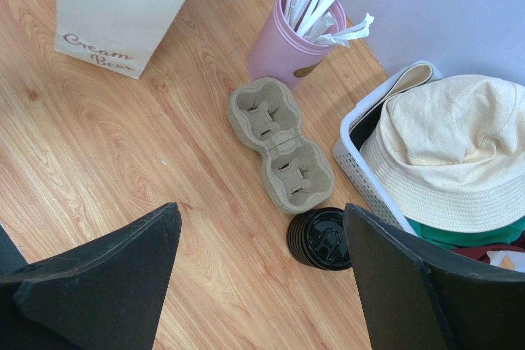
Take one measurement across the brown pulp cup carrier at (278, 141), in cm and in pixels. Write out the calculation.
True size ~ 21.2 cm
Edge pixels: (248, 84), (313, 206)
Size in pixels = sqrt((313 - 248)**2 + (206 - 84)**2) = 138 px
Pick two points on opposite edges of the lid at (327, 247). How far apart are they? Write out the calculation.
True size ~ 8.5 cm
Edge pixels: (321, 209), (331, 269)
Size in pixels = sqrt((331 - 321)**2 + (269 - 209)**2) = 61 px
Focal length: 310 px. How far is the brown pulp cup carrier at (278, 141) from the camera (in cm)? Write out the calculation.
Distance = focal length * true size / size in pixels = 310 * 21.2 / 138 = 47.6 cm
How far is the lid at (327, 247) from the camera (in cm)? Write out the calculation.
Distance = focal length * true size / size in pixels = 310 * 8.5 / 61 = 43.2 cm
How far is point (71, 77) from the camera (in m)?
0.457
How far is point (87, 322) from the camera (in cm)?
7.2
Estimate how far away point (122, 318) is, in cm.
8.9
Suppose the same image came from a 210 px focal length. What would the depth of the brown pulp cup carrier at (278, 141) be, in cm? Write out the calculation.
Distance = focal length * true size / size in pixels = 210 * 21.2 / 138 = 32.3 cm
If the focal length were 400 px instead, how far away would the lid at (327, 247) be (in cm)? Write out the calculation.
Distance = focal length * true size / size in pixels = 400 * 8.5 / 61 = 55.7 cm
